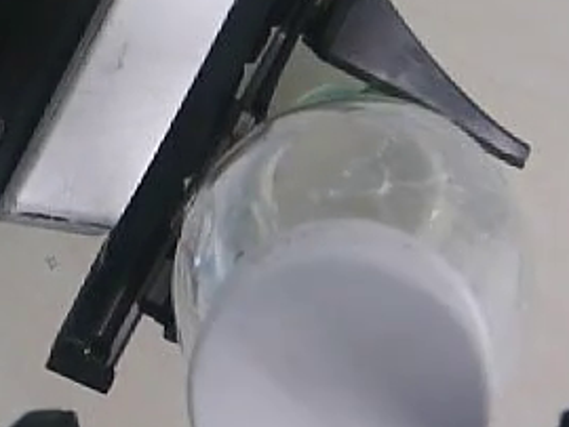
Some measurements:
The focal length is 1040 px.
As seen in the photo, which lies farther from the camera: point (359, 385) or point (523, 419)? Of point (359, 385) and point (523, 419), the more distant from the viewpoint is point (523, 419).
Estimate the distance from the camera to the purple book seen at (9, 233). I can't spot any purple book.
